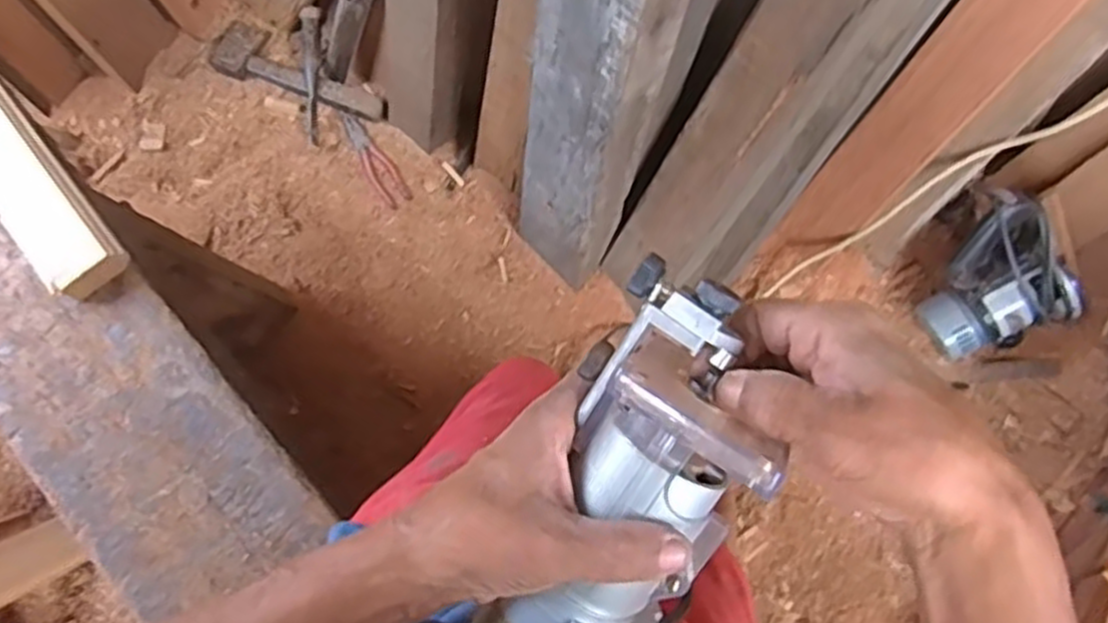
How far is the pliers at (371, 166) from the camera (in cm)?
139.3
